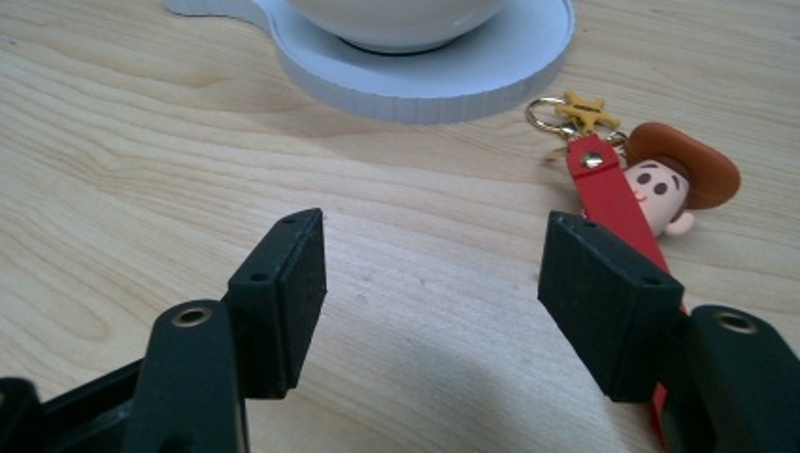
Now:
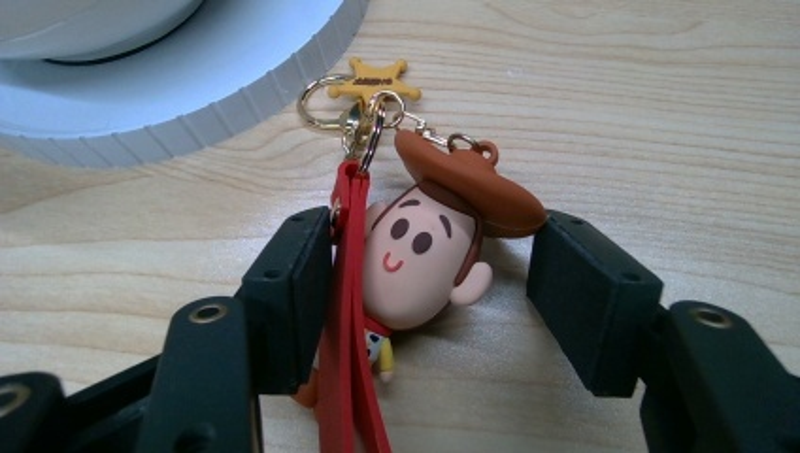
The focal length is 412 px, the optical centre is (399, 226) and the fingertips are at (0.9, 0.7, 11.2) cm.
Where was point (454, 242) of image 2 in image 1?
[679, 194]
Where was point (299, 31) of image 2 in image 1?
[527, 64]
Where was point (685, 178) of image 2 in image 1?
out of view
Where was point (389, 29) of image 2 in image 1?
[583, 72]
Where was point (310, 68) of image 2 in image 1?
[537, 86]
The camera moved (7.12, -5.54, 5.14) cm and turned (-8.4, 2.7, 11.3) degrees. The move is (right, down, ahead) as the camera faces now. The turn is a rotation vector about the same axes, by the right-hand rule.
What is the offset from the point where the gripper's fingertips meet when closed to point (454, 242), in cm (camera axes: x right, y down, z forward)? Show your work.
Same point in image 1: (679, 194)
Lens distortion: small
Corrected for the turn = (679, 194) rotated by (8.4, -2.7, -11.3) degrees = (642, 81)
Shift in x = 642 - 454 = 188 px
Pixels from centre = 642 - 399 = 243 px
Depth = (focal length * move right - pixels from centre * move ahead) / shift = (412 * 7.12 - 243 * 5.14) / 188 = (2933.44 - 1249.02) / 188 = 1684.42 / 188 = 9.0 cm
Right of the camera = (x - centre x) * depth / focal length = (454 - 399) * 9.0 / 412 = 1.2 cm
Down from the camera = (y - centre y) * depth / focal length = (242 - 226) * 9.0 / 412 = 0.3 cm
Offset = (right, down, depth) - fingertips = (1.2, 0.3, 9.0) - (0.9, 0.7, 11.2) = (0.3, -0.4, -2.2) cm
Between the fingers? yes
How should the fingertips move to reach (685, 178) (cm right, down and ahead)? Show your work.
Same point in image 1: out of view, so can't triangulate
Depth ≈ 12.0 cm
Right of the camera = (x - centre x) * depth / focal length = (685 - 399) * 12.0 / 412 = 8.3 cm
Down from the camera = (y - centre y) * depth / focal length = (178 - 226) * 12.0 / 412 = -1.4 cm
Offset = (right, down, depth) - fingertips = (8.3, -1.4, 12.0) - (0.9, 0.7, 11.2) = (7.4, -2.1, 0.8) cm
Between the fingers? no
